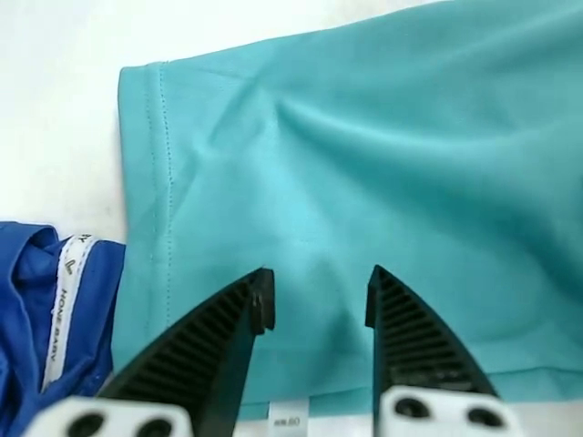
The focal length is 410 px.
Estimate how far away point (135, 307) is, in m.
0.16
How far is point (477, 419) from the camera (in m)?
0.07
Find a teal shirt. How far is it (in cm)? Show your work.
Position in the image: (383, 155)
Endpoints: (347, 25), (347, 413)
Size in the image = 413 - 25 = 388 px
Actual size ≈ 15.9 cm
Distance = focal length * actual size / size in the image = 410 * 15.9 / 388 = 16.8 cm
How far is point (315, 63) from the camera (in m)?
0.18
